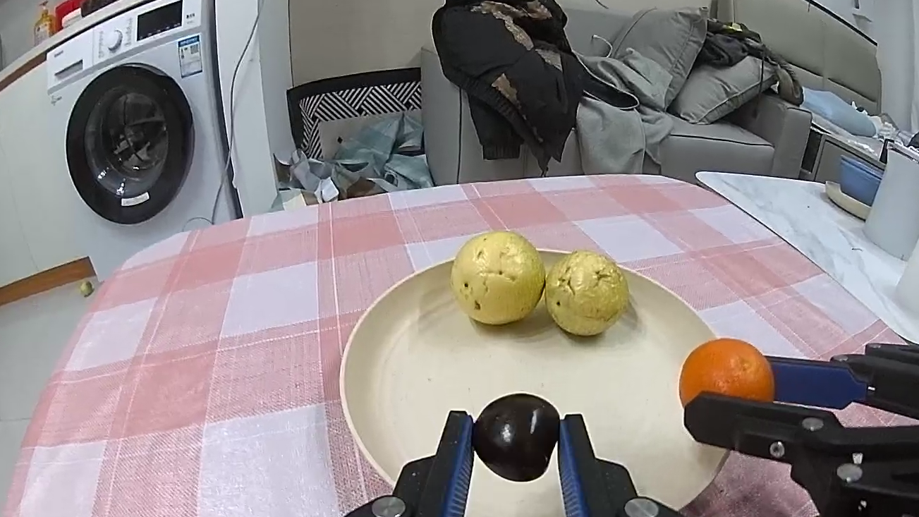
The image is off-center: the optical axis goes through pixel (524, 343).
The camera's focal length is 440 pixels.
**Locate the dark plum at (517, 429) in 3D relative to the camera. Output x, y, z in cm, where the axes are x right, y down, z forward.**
(0.0, 3.1, 11.4)

